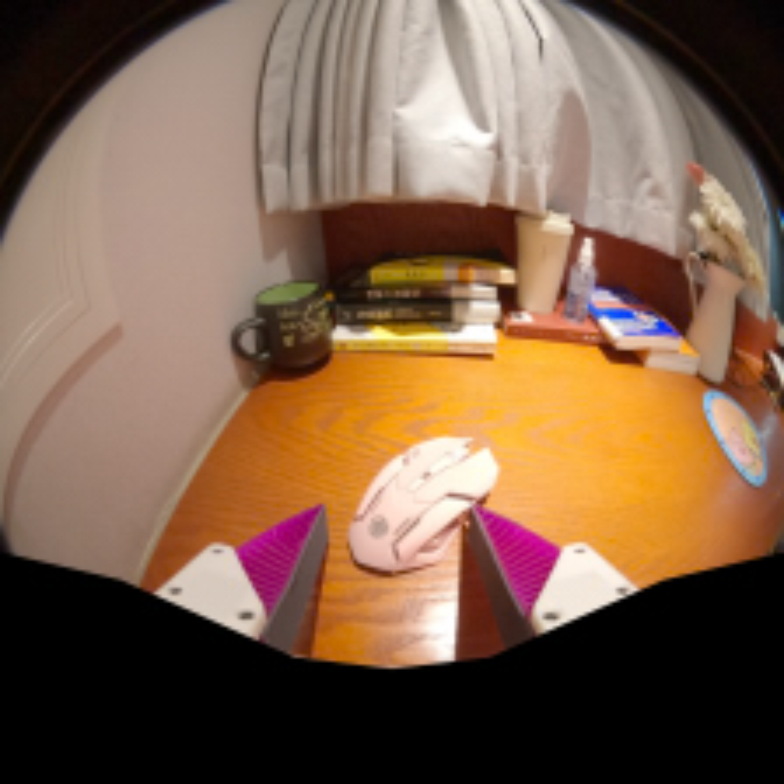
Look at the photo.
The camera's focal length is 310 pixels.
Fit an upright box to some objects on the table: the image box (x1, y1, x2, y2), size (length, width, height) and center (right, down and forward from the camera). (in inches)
1. pink computer mouse: [350, 438, 500, 574], [4.5, 2.4, 1.5], [0.9, 3.0, 7.8] in

